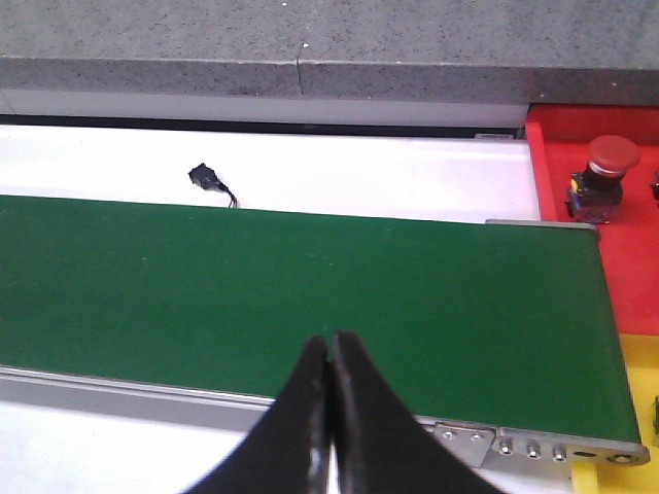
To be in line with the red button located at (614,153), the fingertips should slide 218 millimetres right.
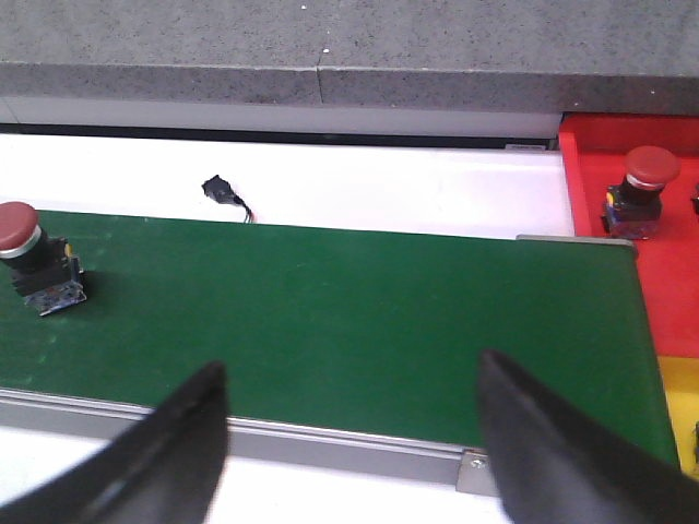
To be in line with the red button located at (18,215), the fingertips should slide 198 millimetres left.
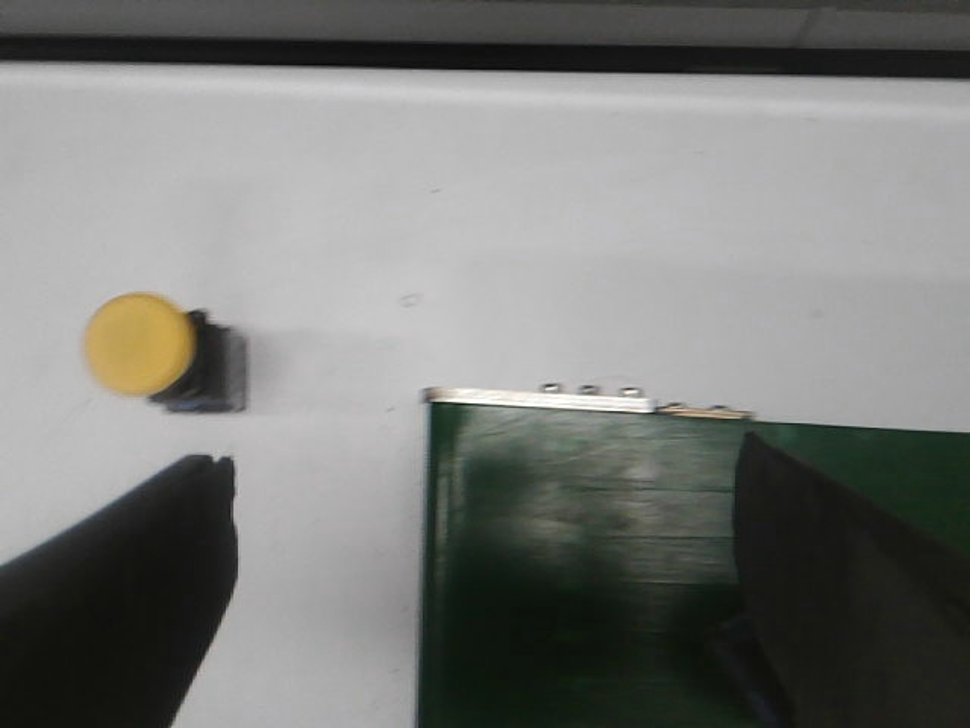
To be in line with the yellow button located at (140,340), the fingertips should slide 118 millimetres left.
